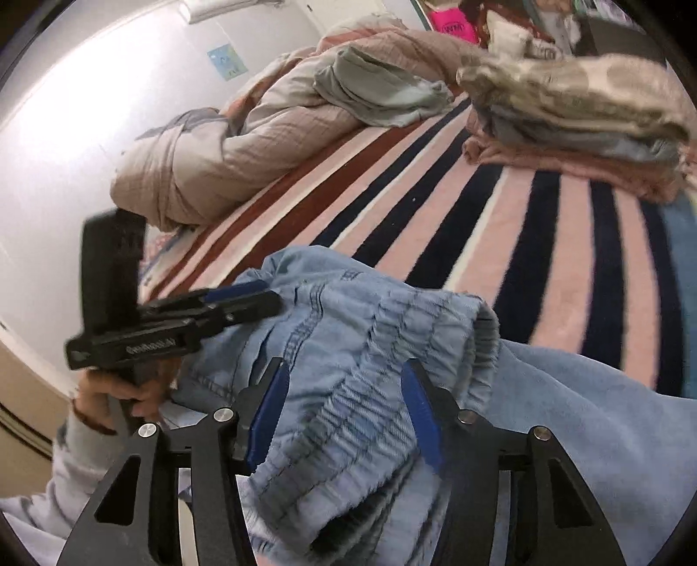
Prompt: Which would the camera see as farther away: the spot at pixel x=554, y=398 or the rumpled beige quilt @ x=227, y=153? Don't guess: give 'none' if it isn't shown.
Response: The rumpled beige quilt @ x=227, y=153, it's more distant.

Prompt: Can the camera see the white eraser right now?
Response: no

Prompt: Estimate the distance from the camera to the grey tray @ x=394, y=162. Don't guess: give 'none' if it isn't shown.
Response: none

